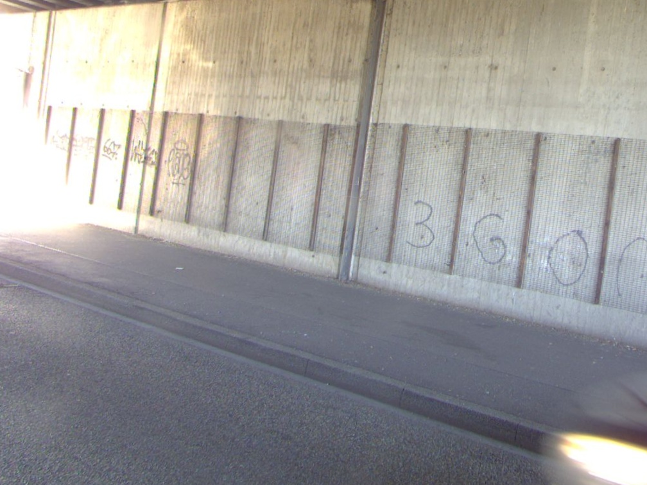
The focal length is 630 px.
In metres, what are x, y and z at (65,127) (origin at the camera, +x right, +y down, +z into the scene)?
(-5.71, -2.50, 15.39)

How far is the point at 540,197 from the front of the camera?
26.2ft

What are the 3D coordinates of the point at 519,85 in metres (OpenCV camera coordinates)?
(2.64, -2.05, 8.21)

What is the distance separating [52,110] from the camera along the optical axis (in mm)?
15818

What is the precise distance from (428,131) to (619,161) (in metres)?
2.84

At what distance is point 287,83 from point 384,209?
298 centimetres

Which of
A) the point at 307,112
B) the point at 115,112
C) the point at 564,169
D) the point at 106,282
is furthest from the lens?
the point at 115,112

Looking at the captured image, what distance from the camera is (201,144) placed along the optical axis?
12.4m

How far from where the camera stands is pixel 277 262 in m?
11.0

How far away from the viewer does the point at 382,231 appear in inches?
379

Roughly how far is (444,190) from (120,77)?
27.4 ft

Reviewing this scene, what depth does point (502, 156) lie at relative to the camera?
27.3 ft

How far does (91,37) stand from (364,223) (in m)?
8.59

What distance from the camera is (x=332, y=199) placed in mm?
10259

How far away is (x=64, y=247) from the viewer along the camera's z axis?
11078mm

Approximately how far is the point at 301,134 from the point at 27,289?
4.56 m

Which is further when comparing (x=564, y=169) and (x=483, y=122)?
(x=483, y=122)

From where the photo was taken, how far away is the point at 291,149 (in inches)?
428

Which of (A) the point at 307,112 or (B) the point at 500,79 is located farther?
(A) the point at 307,112

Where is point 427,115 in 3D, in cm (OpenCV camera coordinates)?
(152, -179, 914)

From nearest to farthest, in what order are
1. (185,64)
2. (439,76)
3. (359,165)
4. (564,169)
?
(564,169) → (439,76) → (359,165) → (185,64)

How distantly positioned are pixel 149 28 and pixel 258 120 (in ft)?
12.7

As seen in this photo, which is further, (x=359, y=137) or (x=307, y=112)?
(x=307, y=112)
